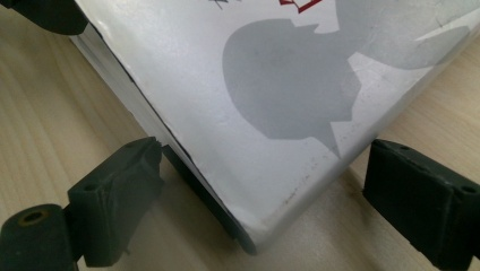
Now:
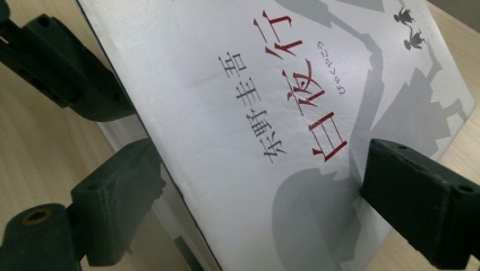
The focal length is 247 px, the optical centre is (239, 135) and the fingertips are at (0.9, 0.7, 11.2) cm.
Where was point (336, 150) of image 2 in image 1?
[315, 2]
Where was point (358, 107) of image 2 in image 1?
out of view
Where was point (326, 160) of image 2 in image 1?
[301, 12]
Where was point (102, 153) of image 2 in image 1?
[89, 80]
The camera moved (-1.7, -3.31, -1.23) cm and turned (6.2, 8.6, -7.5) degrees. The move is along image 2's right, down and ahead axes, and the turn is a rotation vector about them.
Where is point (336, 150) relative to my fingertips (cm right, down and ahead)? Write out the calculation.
In image 1: (315, 2)
Lens distortion: small
Without the rotation = (315, 2) rotated by (-6.2, -8.6, 7.5) degrees = (287, 46)
Disparity in y = 46 - 150 = -104 px
Pixels from centre = 46 - 135 = -89 px
Depth = (focal length * move down - pixels from centre * move ahead) / disparity = (247 * (-3.31) - (-89) * (-1.23)) / (-104) = (-817.57 - 109.47) / (-104) = -927.04 / (-104) = 8.9 cm
Right of the camera = (x - centre x) * depth / focal length = (336 - 239) * 8.9 / 247 = 3.5 cm
Down from the camera = (y - centre y) * depth / focal length = (150 - 135) * 8.9 / 247 = 0.5 cm
Offset = (right, down, depth) - fingertips = (3.5, 0.5, 8.9) - (0.9, 0.7, 11.2) = (2.6, -0.2, -2.3) cm
Between the fingers? maybe
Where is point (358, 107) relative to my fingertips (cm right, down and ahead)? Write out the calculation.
In image 1: out of view, so can't triangulate
Depth ≈ 9.7 cm
Right of the camera = (x - centre x) * depth / focal length = (358 - 239) * 9.7 / 247 = 4.7 cm
Down from the camera = (y - centre y) * depth / focal length = (107 - 135) * 9.7 / 247 = -1.1 cm
Offset = (right, down, depth) - fingertips = (4.7, -1.1, 9.7) - (0.9, 0.7, 11.2) = (3.8, -1.8, -1.5) cm
Between the fingers? no
